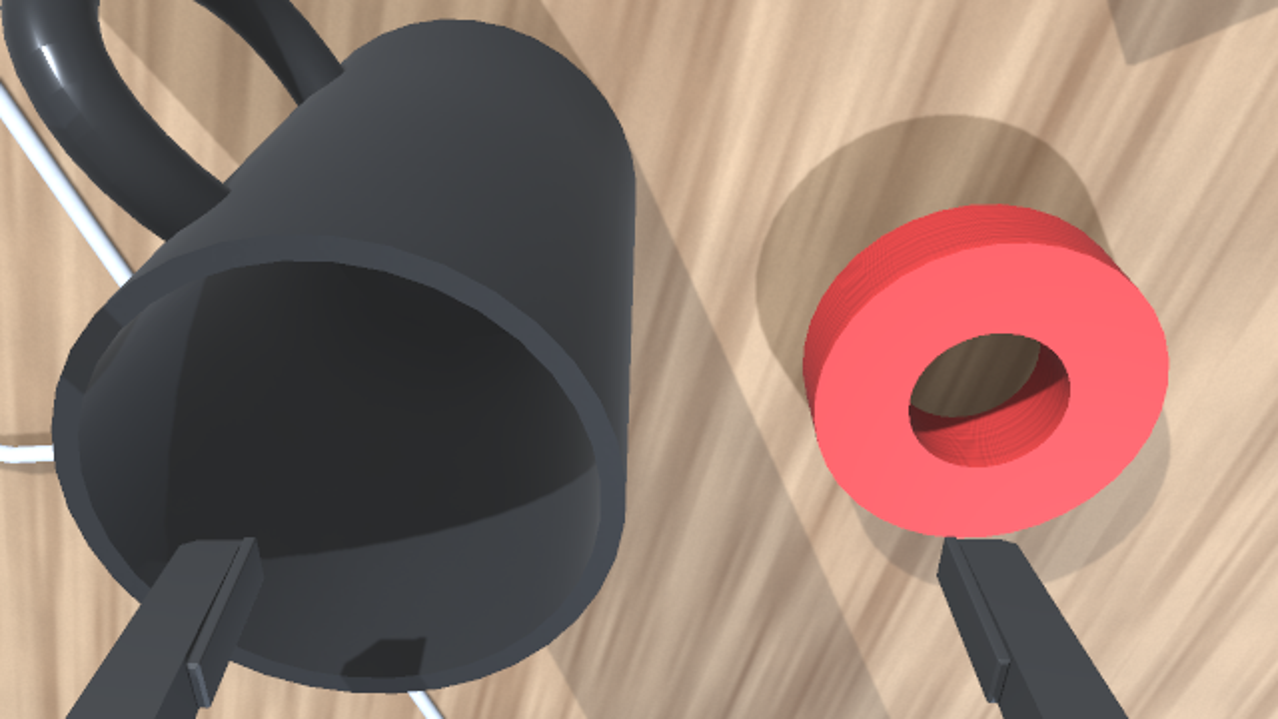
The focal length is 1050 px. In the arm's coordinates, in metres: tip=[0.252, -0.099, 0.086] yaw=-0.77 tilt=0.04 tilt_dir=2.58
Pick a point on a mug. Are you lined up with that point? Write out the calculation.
Mug: at (352, 374)
Spot straight below the gripper: (606, 509)
Error right in the picture ≈ -0.049 m
Error up in the picture ≈ -0.023 m (measured parallel to the ground, though from here the point appears above the landing spot)
Picture right, in the arm's axes = (cos(yaw), sin(yaw)) = (cos(-0.77), sin(-0.77)) = (0.718, -0.696)
Picture up, in the arm's axes = (-sin(yaw), cos(yaw)) = (0.696, 0.718)
Move = error right · picture right + error up · picture up = -0.049 · (0.718, -0.696) + (-0.023) · (0.696, 0.718) = (-0.051, 0.018) m
Target = tip + move = (0.252, -0.099) + (-0.051, 0.018) = (0.201, -0.081) m
Distance to move = √((-0.051)² + 0.018²) = 0.054 m
Lined up (within 0.02 m)? 0.054 ≥ 0.02, so no
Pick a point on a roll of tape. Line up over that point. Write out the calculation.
Roll of tape: at (1015, 440)
Spot straight below the gripper: (606, 509)
Error right in the picture ≈ 0.084 m
Error up in the picture ≈ -0.047 m (measured parallel to the ground, though from here the point appears above the landing spot)
Picture right, in the arm's axes = (cos(yaw), sin(yaw)) = (cos(-0.77), sin(-0.77)) = (0.718, -0.696)
Picture up, in the arm's axes = (-sin(yaw), cos(yaw)) = (0.696, 0.718)
Move = error right · picture right + error up · picture up = 0.084 · (0.718, -0.696) + (-0.047) · (0.696, 0.718) = (0.028, -0.092) m
Target = tip + move = (0.252, -0.099) + (0.028, -0.092) = (0.280, -0.191) m
Distance to move = √(0.028² + (-0.092)²) = 0.096 m
Already lined up (within 0.02 m)? 0.096 ≥ 0.02, so no
